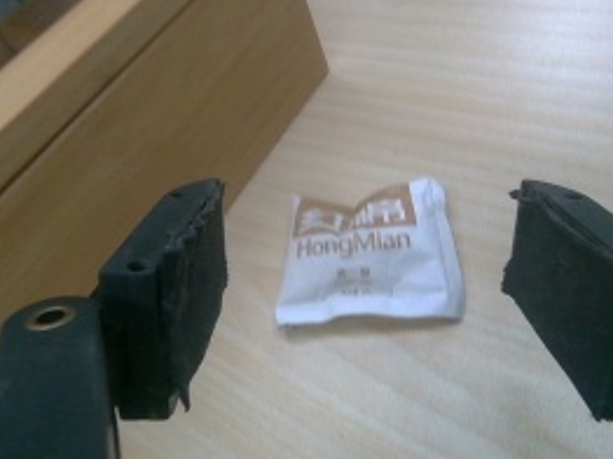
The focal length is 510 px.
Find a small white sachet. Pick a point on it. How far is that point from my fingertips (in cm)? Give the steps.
Where the fingertips would meet: at (362, 207), depth: about 11.2 cm
Small white sachet: at (370, 258), depth: about 15.8 cm
Ahead = object depth - fingertip depth = 15.8 - 11.2 = 4.6 cm
Right of the fingertips: about 0.6 cm
Down from the fingertips: about 1.9 cm
Straight-line distance = sqrt(ahead^2 + right^2 + down^2) = sqrt(4.6^2 + 0.6^2 + 1.9^2) = 5.0 cm
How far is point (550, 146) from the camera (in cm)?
18.3
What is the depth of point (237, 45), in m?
0.183
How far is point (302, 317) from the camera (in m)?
0.160
